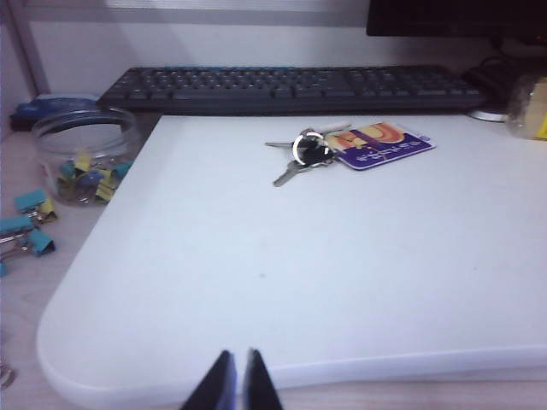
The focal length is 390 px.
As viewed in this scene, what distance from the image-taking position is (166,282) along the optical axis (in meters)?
0.236

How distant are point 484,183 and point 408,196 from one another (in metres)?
0.076

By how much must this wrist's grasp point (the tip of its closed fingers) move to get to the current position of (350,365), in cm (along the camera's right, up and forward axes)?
(4.5, -4.3, 10.2)

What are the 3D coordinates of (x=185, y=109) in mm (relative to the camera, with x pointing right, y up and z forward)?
(-108, 109, 441)

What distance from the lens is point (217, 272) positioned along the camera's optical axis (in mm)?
244

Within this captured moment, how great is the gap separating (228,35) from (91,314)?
43.8cm

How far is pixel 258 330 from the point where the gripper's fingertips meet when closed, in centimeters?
11.8

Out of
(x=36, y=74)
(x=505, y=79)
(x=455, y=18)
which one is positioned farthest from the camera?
(x=36, y=74)

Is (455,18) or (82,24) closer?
(455,18)

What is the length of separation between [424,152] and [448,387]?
223 millimetres

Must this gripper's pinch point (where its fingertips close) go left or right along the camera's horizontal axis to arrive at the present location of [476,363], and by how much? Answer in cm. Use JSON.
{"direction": "right", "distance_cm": 11.3}

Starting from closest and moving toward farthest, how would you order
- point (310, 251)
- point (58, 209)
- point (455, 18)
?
point (310, 251)
point (58, 209)
point (455, 18)

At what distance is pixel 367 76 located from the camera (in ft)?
1.650

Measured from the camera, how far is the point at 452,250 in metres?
0.267

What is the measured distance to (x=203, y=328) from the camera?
21.0 cm

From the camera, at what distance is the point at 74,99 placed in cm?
55.9

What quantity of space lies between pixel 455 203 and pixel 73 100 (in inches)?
20.52

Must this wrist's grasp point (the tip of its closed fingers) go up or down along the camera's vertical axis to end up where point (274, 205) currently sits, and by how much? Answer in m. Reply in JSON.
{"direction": "up", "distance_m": 0.038}

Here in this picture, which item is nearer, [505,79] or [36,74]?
[505,79]

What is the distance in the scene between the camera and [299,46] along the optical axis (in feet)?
1.785

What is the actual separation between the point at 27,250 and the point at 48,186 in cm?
10.2

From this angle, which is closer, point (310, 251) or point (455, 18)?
point (310, 251)

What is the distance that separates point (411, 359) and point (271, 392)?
0.475ft

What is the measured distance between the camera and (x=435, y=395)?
0.789 feet

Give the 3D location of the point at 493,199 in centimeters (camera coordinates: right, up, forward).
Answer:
(17.4, 0.5, 32.0)

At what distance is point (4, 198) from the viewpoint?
0.394 metres

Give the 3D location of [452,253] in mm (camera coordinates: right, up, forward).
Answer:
(116, -32, 264)
